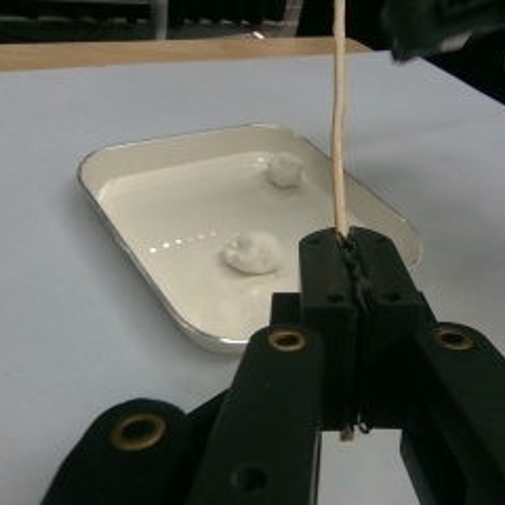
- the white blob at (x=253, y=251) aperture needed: 20 mm.
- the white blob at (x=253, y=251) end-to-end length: 31 mm.
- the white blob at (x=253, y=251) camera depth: 227 mm.
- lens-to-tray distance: 267 mm.
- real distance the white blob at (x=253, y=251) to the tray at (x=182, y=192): 70 mm.
